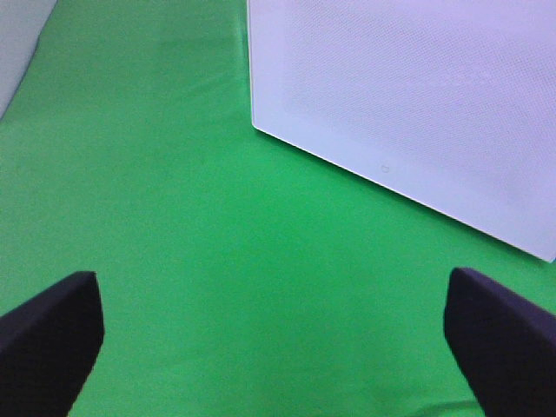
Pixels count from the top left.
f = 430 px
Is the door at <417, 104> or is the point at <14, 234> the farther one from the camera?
The farther one is the point at <14, 234>.
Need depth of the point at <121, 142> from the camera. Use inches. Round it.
Roughly 21 inches from the viewpoint.
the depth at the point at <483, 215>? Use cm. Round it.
That's 39 centimetres.
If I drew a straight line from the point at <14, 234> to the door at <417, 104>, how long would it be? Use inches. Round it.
My estimate is 16 inches.
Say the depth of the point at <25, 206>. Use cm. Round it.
It's about 46 centimetres away.
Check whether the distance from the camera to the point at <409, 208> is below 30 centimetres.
No.
